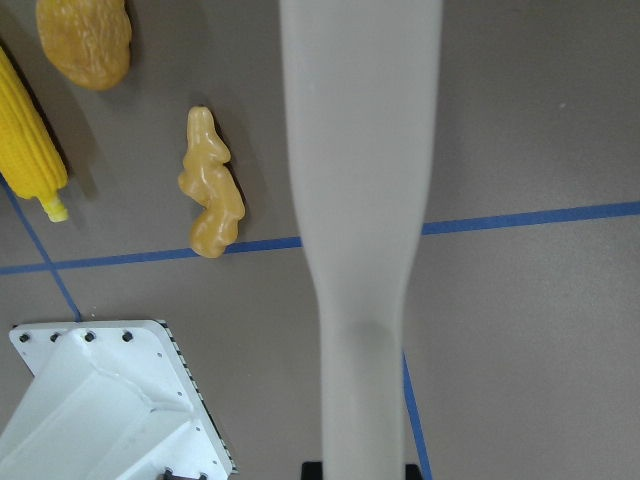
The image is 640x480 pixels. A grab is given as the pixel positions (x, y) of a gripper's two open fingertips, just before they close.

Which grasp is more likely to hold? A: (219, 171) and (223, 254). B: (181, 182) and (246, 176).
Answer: B

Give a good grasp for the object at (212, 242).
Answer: [[173, 184], [261, 191]]

